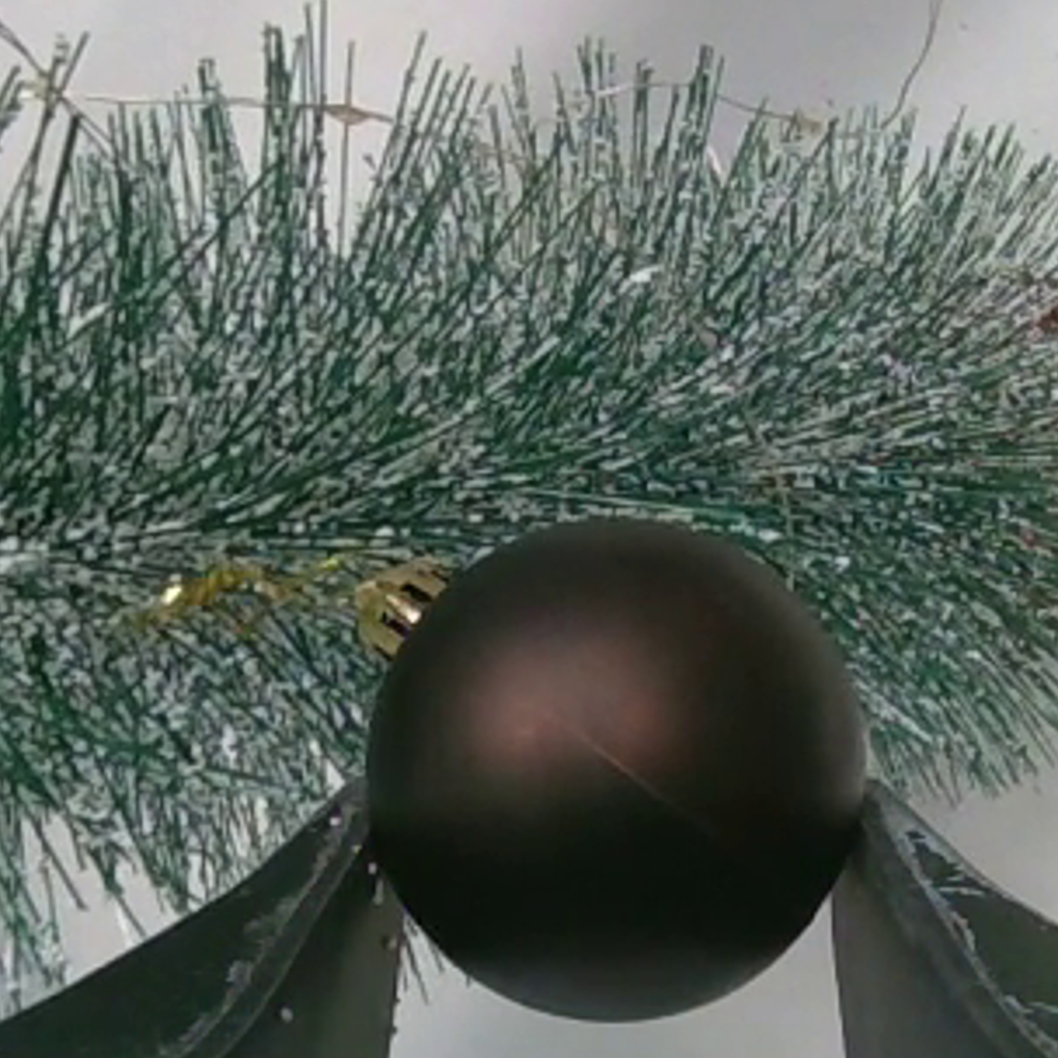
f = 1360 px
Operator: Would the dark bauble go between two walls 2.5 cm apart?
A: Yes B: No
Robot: B
